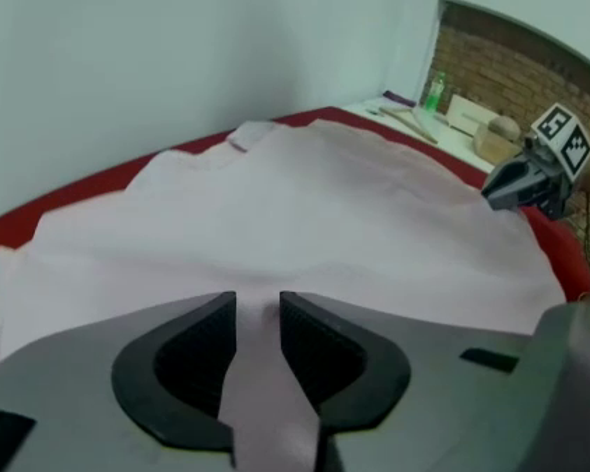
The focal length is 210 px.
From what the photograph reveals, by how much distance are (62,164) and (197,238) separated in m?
0.213

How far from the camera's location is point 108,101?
15.5cm

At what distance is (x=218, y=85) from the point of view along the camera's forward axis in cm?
26.6

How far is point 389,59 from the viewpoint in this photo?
0.810 meters

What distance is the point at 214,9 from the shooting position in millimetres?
174

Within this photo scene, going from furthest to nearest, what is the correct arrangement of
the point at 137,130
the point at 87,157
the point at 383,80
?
1. the point at 383,80
2. the point at 137,130
3. the point at 87,157

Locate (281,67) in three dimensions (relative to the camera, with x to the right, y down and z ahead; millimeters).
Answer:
(-15, -339, 345)

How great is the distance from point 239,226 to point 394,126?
585 millimetres

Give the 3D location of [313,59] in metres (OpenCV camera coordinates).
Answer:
(0.063, -0.418, 0.402)

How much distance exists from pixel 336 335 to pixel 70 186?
1.016ft

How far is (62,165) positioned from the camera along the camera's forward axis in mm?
150

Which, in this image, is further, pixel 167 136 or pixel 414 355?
pixel 167 136

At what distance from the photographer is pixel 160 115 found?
8.73 inches

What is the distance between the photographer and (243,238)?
6.48 inches

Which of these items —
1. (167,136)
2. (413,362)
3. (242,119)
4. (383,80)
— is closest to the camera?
(413,362)

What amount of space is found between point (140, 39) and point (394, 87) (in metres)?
1.285

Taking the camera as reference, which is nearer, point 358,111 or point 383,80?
point 358,111

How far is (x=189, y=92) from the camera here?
9.28 inches

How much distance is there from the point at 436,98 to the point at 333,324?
1.283 metres

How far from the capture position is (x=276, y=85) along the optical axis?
0.365m

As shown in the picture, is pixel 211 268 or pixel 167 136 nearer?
pixel 211 268

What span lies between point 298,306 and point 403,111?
940 mm

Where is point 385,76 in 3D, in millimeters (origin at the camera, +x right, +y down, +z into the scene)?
(497, -778, 866)
